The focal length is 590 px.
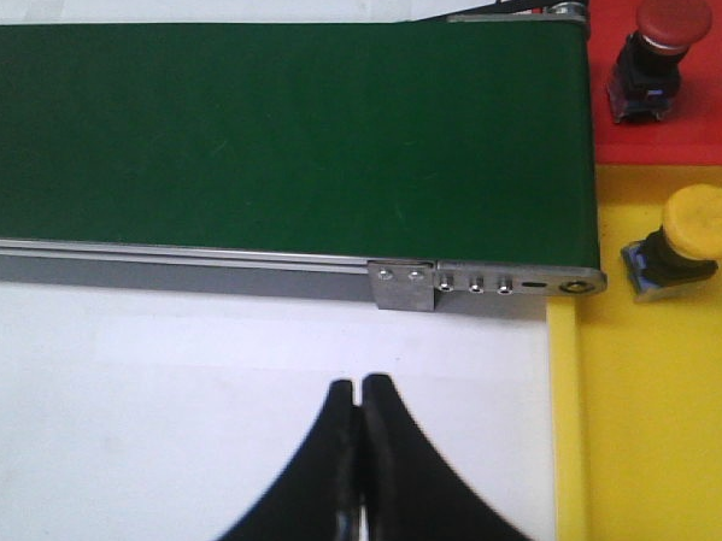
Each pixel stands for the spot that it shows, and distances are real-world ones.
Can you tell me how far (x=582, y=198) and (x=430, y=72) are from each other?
11.0 centimetres

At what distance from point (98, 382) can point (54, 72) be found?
0.626 ft

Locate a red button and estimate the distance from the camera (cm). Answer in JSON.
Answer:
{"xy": [661, 36], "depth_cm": 31.9}

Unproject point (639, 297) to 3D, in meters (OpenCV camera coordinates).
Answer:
(0.154, 0.015, 0.333)

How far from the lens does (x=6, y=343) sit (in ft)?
1.240

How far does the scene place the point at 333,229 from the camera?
1.000 ft

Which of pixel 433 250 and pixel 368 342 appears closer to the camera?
pixel 433 250

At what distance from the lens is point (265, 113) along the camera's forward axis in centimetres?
33.6

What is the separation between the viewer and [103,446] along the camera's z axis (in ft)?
1.143

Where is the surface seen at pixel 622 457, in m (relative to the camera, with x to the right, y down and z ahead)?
(0.137, 0.098, 0.316)

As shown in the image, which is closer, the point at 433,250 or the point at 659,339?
the point at 433,250

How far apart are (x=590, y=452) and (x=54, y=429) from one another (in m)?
0.305

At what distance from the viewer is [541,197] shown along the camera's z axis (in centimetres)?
30.1

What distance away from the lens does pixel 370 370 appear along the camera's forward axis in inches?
13.72

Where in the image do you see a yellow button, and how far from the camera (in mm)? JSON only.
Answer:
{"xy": [690, 233], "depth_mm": 276}

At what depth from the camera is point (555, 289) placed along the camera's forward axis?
297 mm

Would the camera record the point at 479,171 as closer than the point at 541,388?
Yes

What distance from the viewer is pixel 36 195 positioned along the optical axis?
0.330 meters

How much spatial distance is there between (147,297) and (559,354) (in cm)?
25.1

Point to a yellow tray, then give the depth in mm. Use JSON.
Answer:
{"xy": [661, 445], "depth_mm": 317}

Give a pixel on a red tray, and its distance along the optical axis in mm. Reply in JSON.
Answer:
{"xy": [685, 106], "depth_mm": 386}
